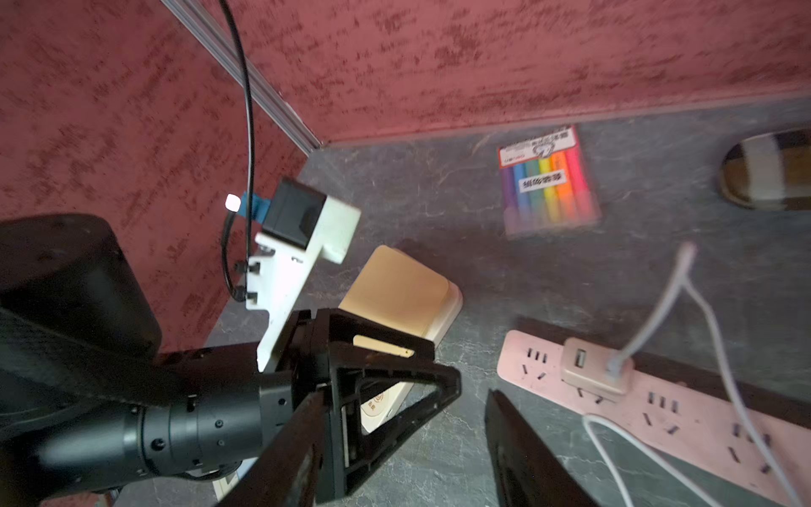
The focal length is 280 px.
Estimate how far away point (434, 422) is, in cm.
29.4
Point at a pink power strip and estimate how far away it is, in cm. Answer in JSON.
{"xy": [682, 421], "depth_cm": 19.7}
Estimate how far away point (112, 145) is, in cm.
44.5
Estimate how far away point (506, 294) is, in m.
0.318
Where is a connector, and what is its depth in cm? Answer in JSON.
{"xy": [584, 361], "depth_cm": 20.0}
